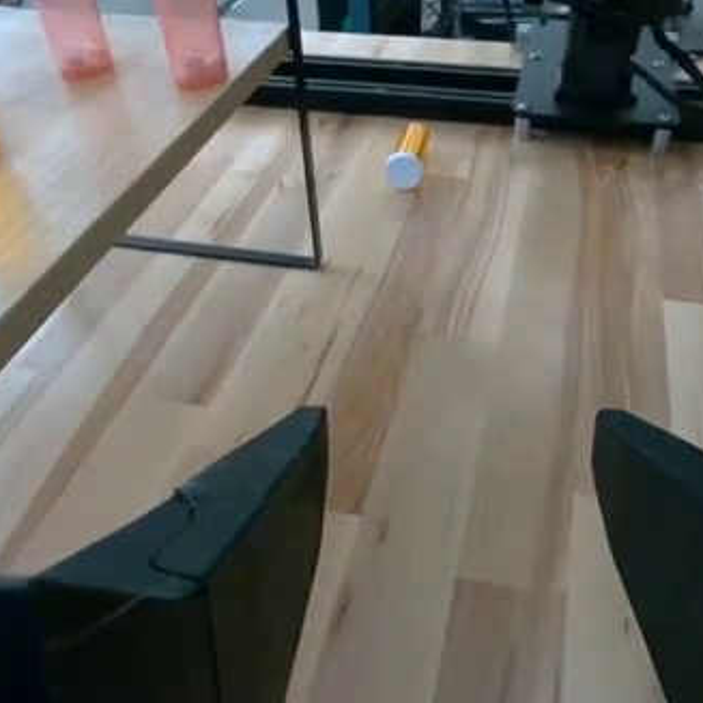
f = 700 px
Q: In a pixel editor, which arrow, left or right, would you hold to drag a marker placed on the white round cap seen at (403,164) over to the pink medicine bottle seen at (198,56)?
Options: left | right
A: left
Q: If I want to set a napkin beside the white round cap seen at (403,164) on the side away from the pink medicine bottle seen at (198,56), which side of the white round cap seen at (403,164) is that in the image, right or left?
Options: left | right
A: right
